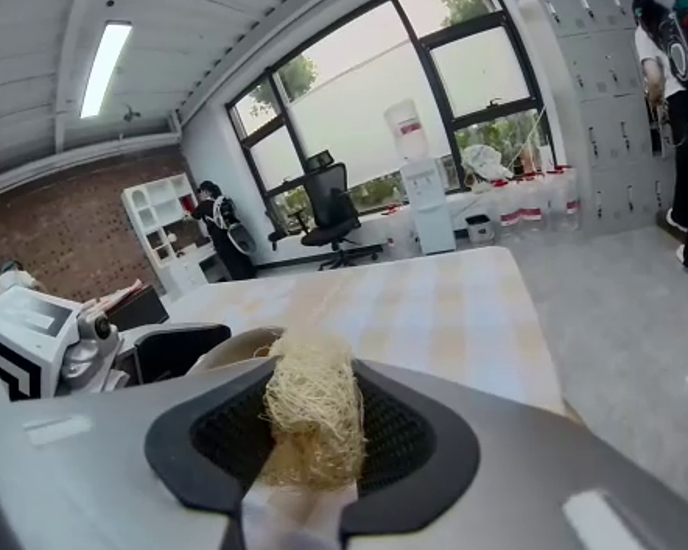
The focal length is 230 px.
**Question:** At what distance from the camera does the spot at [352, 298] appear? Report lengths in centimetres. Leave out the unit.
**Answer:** 32.4

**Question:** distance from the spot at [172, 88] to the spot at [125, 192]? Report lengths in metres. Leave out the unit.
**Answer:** 1.540

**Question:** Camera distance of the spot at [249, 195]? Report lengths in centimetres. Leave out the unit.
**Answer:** 299.8

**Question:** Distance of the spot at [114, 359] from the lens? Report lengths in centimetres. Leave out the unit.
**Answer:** 13.0

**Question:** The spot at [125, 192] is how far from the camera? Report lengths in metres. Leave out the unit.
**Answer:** 2.208

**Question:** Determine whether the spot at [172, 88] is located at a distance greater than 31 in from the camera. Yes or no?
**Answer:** yes

